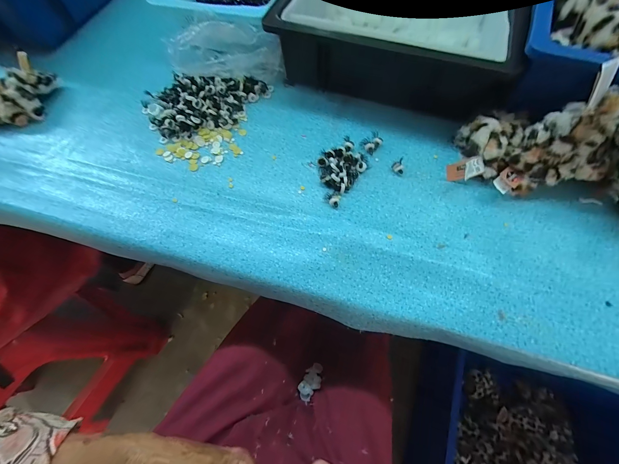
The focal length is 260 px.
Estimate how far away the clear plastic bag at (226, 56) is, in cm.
37.6
